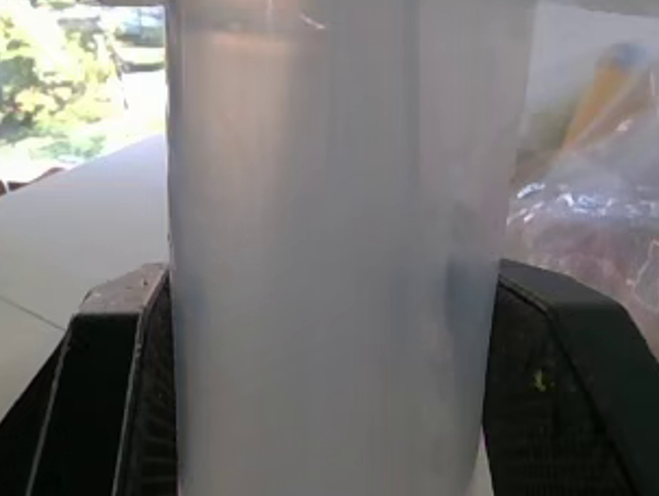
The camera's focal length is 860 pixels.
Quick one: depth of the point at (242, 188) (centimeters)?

~8.2 centimeters

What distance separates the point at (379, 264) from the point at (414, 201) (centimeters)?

~0.7 centimeters

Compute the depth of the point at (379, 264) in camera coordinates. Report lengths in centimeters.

~8.1 centimeters

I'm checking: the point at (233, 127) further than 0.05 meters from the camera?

yes

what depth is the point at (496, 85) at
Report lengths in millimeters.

~82 millimeters

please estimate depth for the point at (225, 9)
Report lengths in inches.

~3.1 inches

